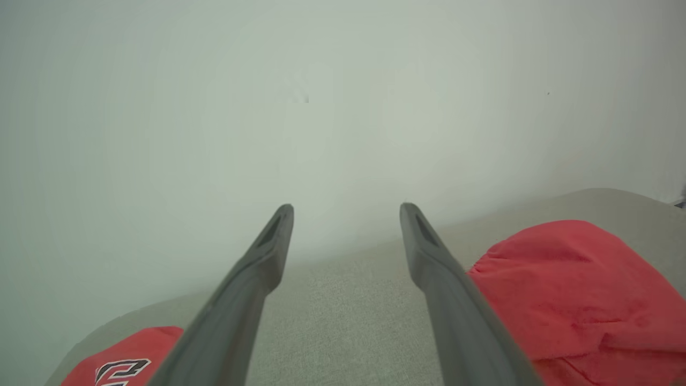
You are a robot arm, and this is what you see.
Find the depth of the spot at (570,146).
~0.666 meters
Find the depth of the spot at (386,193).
~0.565 meters
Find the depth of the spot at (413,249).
~0.087 meters
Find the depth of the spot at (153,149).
~0.423 meters
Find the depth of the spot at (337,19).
~0.434 meters
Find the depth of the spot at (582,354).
~0.179 meters
